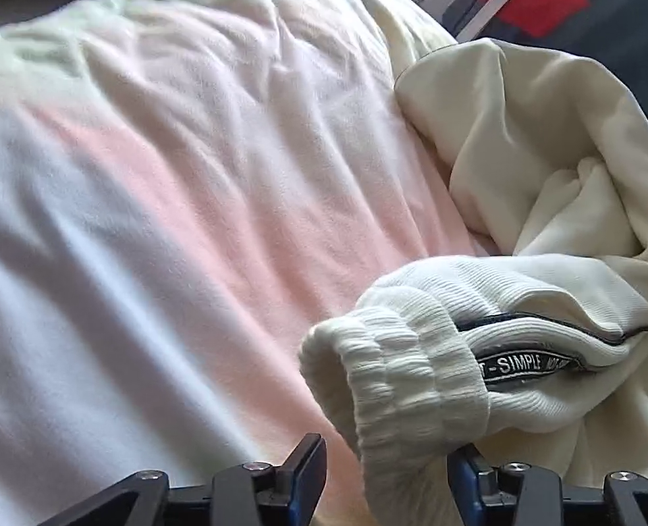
From the look of it, the spot at pixel (386, 130) is 33.3 cm from the camera.
The distance from the camera to the black printed tape @ (530, 367) is 17.2 cm.
Of the spot at pixel (251, 101) and the cream garment @ (583, 185), the one sitting further away is the cream garment @ (583, 185).
The camera sees the bed @ (122, 199) at a depth of 19.1 cm.
For the spot at pixel (229, 308) versus the spot at pixel (53, 353), the deeper object is the spot at pixel (229, 308).
The spot at pixel (515, 331) sits 16.8 cm from the camera.
The spot at pixel (54, 324) has a depth from the camera of 14.7 cm.
